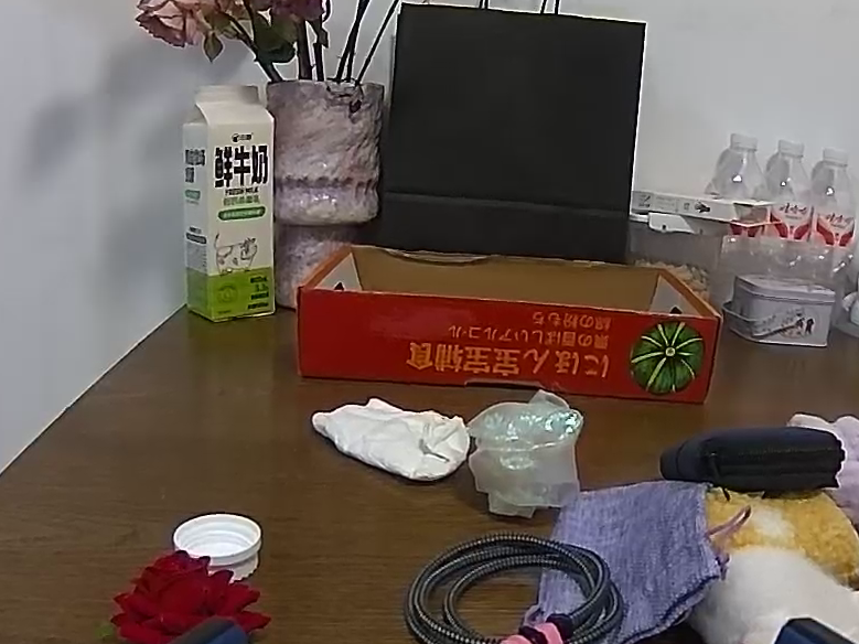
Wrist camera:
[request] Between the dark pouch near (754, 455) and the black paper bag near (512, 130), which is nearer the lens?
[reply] The dark pouch.
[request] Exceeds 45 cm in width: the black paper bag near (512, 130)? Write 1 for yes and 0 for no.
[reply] 0
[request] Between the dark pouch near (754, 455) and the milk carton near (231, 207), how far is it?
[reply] Roughly 59.5 cm.
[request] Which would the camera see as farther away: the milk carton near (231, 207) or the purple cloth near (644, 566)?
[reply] The milk carton.
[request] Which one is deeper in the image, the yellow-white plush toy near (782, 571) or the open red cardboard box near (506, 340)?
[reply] The open red cardboard box.
